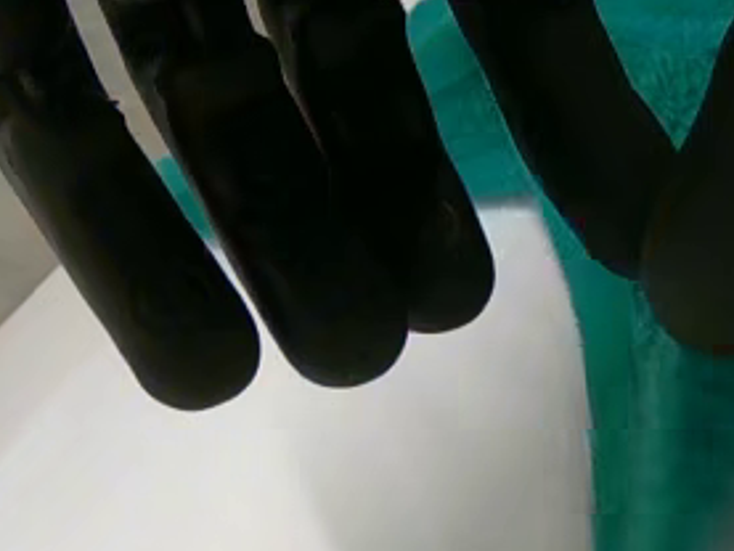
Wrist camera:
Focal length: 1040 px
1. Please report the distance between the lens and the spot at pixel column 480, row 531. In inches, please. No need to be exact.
8 in
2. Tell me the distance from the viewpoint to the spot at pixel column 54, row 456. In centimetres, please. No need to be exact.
39 cm
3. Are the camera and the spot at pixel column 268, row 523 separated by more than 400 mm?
Nope
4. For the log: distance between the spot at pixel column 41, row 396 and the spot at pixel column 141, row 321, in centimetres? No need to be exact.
35 cm
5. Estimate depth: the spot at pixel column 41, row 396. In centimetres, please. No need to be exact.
45 cm
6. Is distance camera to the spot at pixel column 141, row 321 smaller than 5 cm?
Nope
